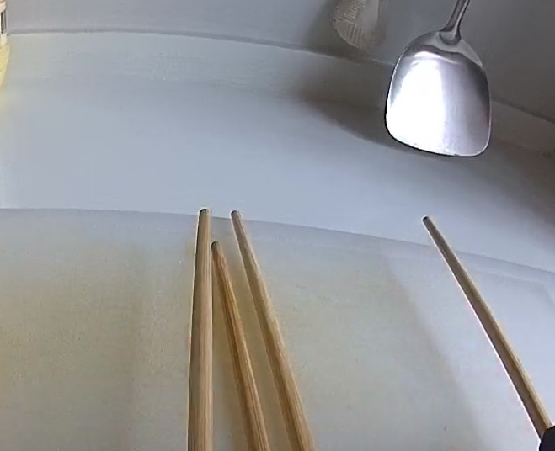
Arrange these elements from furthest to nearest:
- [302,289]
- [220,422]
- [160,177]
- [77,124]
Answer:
[77,124] > [160,177] > [302,289] > [220,422]

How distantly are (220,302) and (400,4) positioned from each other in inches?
13.18

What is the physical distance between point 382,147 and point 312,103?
7.5 centimetres

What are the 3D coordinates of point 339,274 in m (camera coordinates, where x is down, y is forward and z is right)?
(0.022, 0.240, 0.029)

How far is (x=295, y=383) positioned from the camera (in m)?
0.183

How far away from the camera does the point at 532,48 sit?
0.463m

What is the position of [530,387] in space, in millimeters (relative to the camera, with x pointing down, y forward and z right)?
(67, 213, 121)

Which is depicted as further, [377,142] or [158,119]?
[377,142]

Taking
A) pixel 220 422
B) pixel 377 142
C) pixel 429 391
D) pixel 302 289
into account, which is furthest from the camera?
pixel 377 142

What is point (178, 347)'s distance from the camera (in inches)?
7.20

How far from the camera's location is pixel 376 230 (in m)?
0.298

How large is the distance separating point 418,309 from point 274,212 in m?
0.095

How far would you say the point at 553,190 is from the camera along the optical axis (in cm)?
45.3

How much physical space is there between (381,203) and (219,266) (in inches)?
5.58

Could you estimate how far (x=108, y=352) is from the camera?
0.174 meters

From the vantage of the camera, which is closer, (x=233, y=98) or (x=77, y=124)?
(x=77, y=124)

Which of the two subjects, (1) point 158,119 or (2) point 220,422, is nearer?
(2) point 220,422

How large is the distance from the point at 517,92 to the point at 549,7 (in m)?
0.102

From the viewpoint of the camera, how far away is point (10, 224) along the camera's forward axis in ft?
0.712

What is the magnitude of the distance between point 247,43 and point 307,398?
0.316m

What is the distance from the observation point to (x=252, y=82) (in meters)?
0.427

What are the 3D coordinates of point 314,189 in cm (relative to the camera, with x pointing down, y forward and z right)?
(-2.2, 31.5, 2.3)

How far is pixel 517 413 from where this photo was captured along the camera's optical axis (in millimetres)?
201
